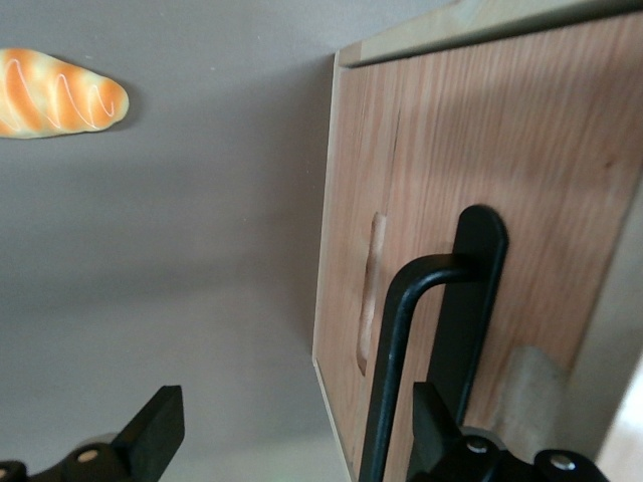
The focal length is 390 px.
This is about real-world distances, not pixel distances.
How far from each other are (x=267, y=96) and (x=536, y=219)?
293 mm

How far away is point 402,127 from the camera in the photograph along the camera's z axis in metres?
0.218

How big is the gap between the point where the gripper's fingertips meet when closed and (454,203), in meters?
0.098

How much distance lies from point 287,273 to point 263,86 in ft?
0.618

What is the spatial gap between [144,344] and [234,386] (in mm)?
115

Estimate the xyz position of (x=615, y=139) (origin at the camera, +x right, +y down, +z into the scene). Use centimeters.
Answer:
(7.1, -2.6, 9.4)

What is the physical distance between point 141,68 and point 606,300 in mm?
361

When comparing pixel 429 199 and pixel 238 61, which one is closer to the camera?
pixel 429 199

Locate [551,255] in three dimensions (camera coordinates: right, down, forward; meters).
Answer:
(0.067, 0.003, 0.115)

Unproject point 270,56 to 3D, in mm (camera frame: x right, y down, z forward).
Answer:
(-48, -169, 344)

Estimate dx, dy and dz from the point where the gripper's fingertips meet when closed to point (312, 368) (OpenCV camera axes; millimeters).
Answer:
(-2, 96, 314)

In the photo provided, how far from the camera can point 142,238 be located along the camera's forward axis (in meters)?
0.376

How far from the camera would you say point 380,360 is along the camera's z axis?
0.167 m

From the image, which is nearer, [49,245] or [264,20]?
[264,20]

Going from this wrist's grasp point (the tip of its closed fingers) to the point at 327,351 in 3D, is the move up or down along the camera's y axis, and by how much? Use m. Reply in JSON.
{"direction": "down", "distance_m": 0.056}

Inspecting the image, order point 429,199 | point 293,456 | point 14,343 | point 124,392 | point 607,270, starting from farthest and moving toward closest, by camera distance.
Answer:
1. point 293,456
2. point 124,392
3. point 14,343
4. point 429,199
5. point 607,270

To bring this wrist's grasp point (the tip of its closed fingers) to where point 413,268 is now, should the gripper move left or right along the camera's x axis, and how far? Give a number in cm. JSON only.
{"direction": "right", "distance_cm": 4.6}

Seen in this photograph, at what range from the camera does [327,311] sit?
1.322 feet

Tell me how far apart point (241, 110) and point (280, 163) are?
0.195 ft

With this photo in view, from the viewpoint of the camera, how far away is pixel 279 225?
40.2 centimetres

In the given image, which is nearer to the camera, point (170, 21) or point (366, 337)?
point (366, 337)

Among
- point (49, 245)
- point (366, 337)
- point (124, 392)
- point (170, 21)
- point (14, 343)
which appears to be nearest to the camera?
point (366, 337)

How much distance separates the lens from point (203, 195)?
374 millimetres

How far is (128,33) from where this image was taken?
0.316 metres

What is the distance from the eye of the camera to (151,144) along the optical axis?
0.349 m

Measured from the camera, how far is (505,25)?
13.0 cm

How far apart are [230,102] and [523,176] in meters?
0.291
